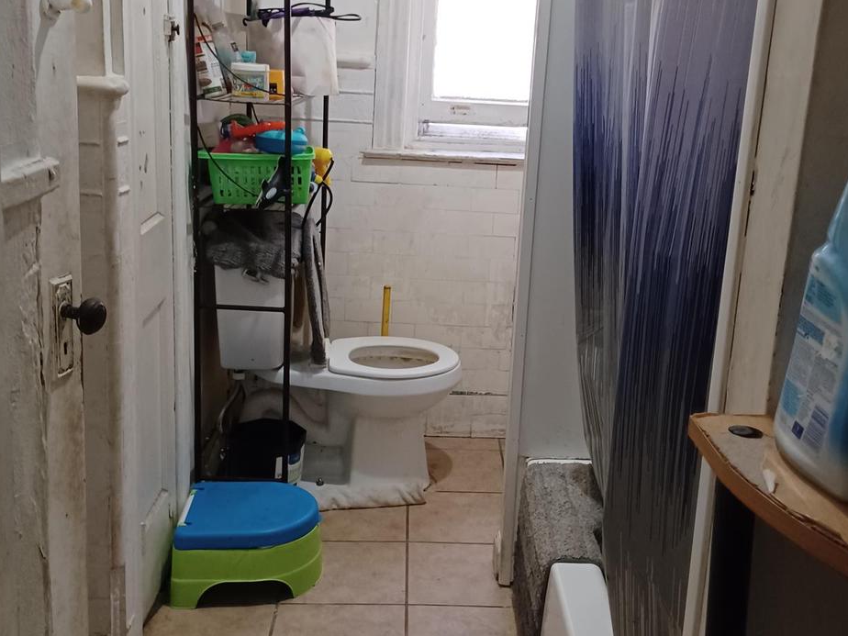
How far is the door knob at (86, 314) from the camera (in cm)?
154.5
